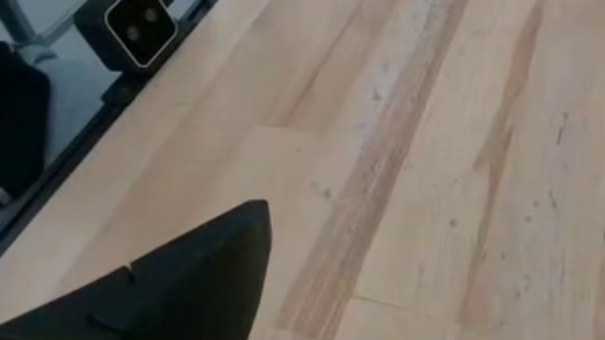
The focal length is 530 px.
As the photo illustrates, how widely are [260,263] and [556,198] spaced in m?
0.165

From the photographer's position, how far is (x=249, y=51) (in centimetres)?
34.7

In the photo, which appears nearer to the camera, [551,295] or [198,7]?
[551,295]

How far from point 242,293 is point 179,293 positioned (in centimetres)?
2.2

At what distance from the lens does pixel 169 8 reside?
392 millimetres

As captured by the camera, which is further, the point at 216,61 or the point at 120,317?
the point at 216,61

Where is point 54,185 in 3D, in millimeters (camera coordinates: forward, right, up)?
(321, -135, -8)

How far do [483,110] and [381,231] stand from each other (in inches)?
3.32

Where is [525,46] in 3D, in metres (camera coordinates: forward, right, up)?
(0.280, 0.125, 0.069)

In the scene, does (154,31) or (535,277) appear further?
(154,31)

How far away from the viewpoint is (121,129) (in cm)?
33.5

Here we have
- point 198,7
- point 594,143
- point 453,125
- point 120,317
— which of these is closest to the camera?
point 120,317

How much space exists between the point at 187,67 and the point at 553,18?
0.230 metres

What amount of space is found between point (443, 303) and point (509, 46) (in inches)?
6.13

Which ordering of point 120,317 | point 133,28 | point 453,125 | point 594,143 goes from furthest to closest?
point 133,28, point 453,125, point 594,143, point 120,317

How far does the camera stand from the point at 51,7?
2219 millimetres

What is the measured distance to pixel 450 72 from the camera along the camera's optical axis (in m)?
0.284

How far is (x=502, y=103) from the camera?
26.0 cm

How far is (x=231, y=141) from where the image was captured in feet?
0.989

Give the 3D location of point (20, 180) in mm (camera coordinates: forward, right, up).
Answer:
(622, -297, -9)

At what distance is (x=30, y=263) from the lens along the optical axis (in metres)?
0.289

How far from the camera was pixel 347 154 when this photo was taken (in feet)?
0.888
